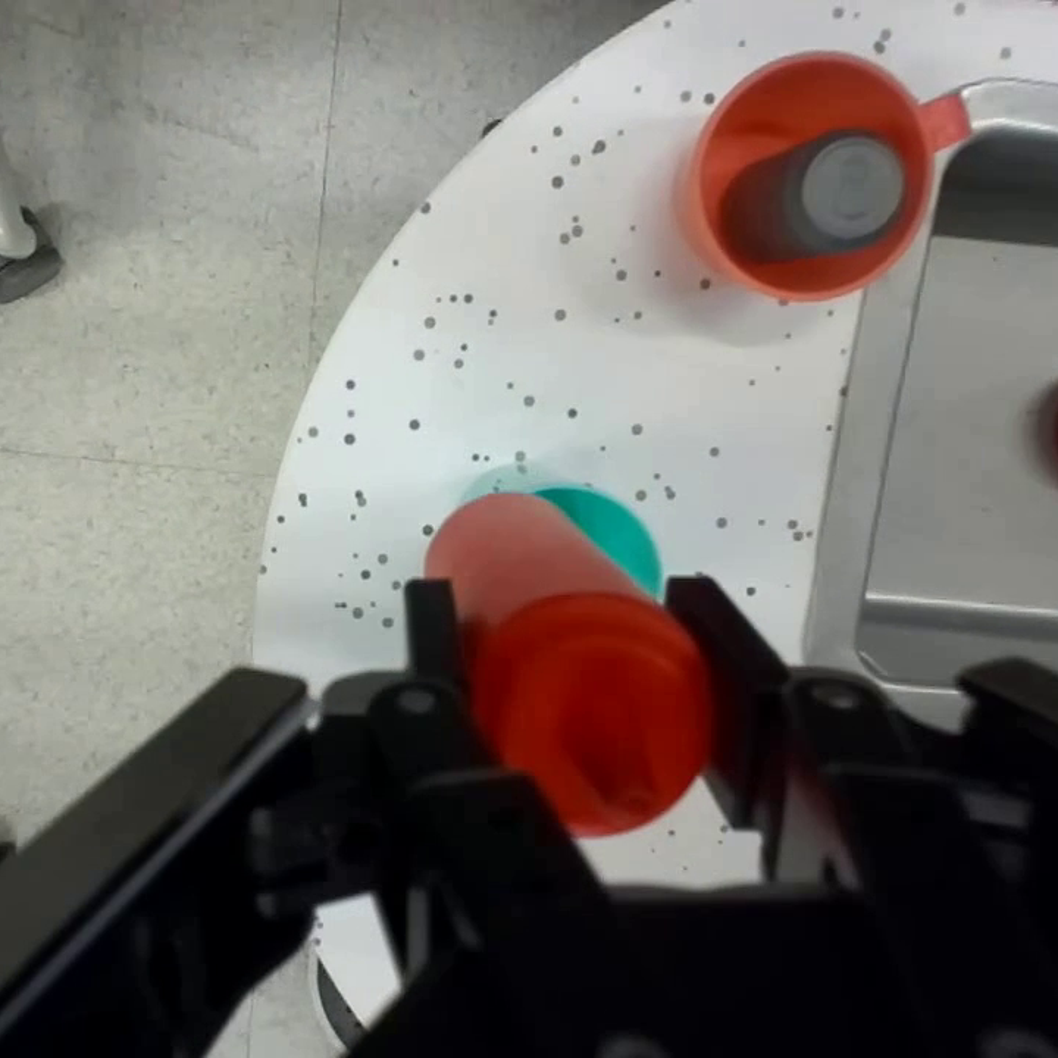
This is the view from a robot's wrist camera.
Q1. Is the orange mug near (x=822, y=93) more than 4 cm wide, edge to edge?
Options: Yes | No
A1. Yes

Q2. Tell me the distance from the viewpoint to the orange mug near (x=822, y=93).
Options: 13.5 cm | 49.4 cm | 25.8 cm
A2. 25.8 cm

